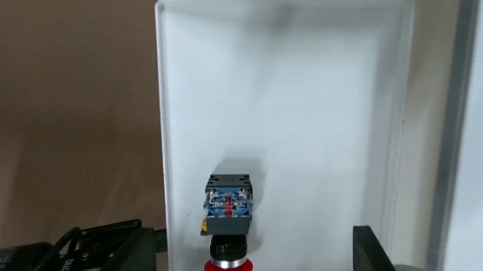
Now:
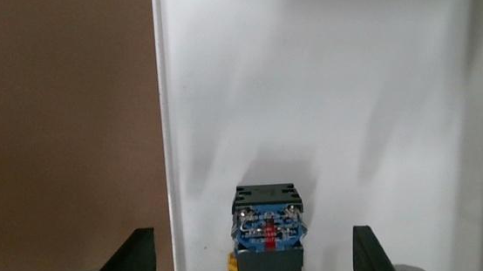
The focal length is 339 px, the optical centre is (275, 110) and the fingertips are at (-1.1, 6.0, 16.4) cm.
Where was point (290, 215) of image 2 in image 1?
[242, 195]
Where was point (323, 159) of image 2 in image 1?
[271, 158]
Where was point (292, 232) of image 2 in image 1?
[243, 205]
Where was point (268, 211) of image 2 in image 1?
[228, 191]
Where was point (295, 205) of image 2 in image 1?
[246, 188]
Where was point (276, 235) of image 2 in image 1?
[232, 207]
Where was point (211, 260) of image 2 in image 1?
[192, 222]
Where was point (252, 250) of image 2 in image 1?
[216, 216]
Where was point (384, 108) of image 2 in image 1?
[316, 124]
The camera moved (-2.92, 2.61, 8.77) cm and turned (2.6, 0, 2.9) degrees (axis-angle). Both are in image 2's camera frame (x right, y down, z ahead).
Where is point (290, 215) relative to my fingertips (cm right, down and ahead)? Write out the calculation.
Match in image 1: (242, 195)
Lens distortion: small
With the camera's turn undone = (242, 195) rotated by (-2.6, 0, -2.9) degrees = (246, 213)
Shift in x = 246 − 290 = -44 px
Pixels from centre = 246 − 275 = -29 px
Depth = (focal length × move right − pixels from centre × move ahead) / shift = (339 × (-2.92) − (-29) × 8.77) / (-44) = (-989.88 − (-254.33)) / (-44) = -735.55 / (-44) = 16.7 cm
Right of the camera = (x − centre x) × depth / focal length = (290 − 275) × 16.7 / 339 = 0.7 cm
Down from the camera = (y − centre y) × depth / focal length = (215 − 110) × 16.7 / 339 = 5.2 cm
From the fingertips = (right, down, depth) − fingertips = (0.7, 5.2, 16.7) − (-1.1, 6.0, 16.4) = (1.8, -0.8, 0.3) cm
Between the fingers? yes
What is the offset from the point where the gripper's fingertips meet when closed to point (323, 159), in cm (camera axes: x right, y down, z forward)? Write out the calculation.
Match in image 1: (271, 158)
Lens distortion: small
With the camera's turn undone = (271, 158) rotated by (-2.6, 0, -2.9) degrees = (274, 174)
Shift in x = 274 − 323 = -49 px
Pixels from centre = 274 − 275 = -1 px
Depth = (focal length × move right − pixels from centre × move ahead) / shift = (339 × (-2.92) − (-1) × 8.77) / (-49) = (-989.88 − (-8.77)) / (-49) = -981.11 / (-49) = 20.0 cm
Right of the camera = (x − centre x) × depth / focal length = (323 − 275) × 20.0 / 339 = 2.8 cm
Down from the camera = (y − centre y) × depth / focal length = (159 − 110) × 20.0 / 339 = 2.9 cm
From the fingertips = (right, down, depth) − fingertips = (2.8, 2.9, 20.0) − (-1.1, 6.0, 16.4) = (3.9, -3.1, 3.6) cm
Between the fingers? no
